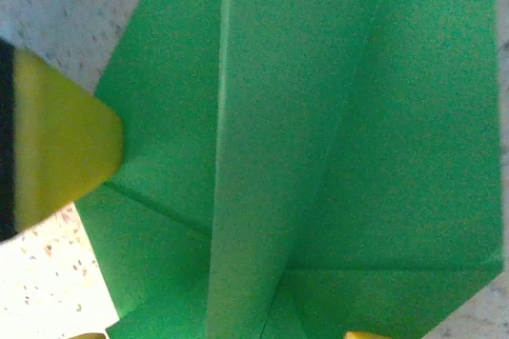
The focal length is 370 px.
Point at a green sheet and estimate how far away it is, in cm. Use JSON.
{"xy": [303, 197], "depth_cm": 10.0}
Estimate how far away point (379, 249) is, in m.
0.100
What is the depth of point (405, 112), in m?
0.095
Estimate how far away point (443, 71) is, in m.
0.091
